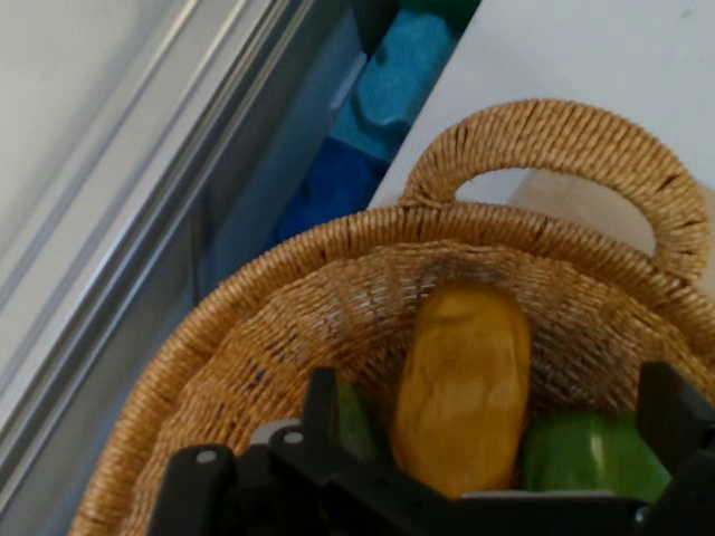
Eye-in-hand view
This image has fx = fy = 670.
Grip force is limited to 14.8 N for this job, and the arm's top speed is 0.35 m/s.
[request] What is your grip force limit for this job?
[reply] 14.8 N
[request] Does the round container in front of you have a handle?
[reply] Yes, a looped handle rises from its rim.
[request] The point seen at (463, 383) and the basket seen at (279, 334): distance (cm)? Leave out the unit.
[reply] 8.5
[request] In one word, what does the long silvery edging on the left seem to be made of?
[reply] Metal
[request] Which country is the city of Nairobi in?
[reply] Kenya
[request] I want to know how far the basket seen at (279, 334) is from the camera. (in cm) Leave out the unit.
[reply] 29.7
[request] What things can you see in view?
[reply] A basket, a yellow-orange item, green items, black gripper parts, blue items, a metal-edged surface
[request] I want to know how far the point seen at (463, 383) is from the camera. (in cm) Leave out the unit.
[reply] 25.8
